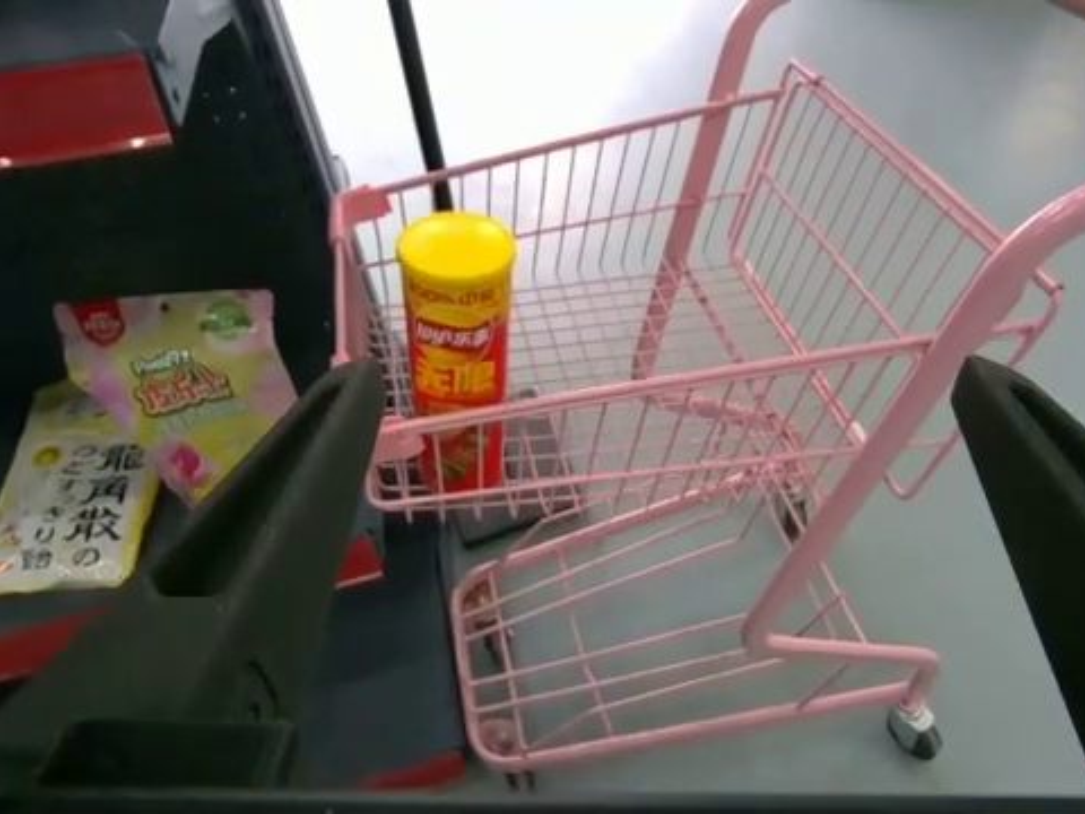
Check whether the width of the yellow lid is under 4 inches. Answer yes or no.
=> yes
